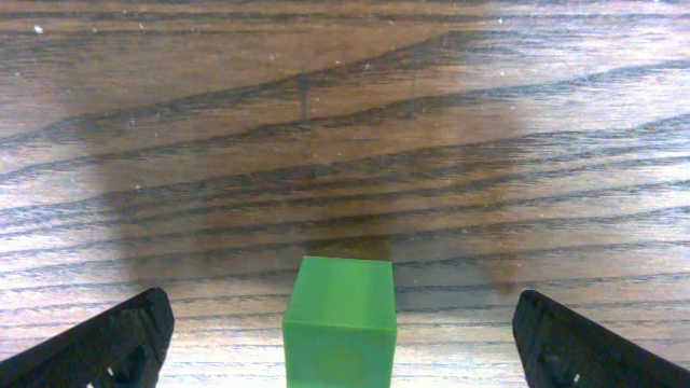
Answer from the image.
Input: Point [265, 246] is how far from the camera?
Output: The range from the camera to point [265, 246] is 0.102 m.
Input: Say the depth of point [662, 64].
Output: Along the camera's viewing axis, point [662, 64] is 0.075 m out.
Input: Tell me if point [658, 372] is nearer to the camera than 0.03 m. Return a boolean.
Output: false
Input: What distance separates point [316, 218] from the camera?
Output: From the lens, point [316, 218] is about 0.097 m away.
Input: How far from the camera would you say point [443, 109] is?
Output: From the lens, point [443, 109] is about 0.083 m away.
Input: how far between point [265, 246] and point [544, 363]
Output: The real-world distance between point [265, 246] and point [544, 363] is approximately 0.077 m.
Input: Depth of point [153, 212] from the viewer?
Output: Point [153, 212] is at a depth of 0.101 m.
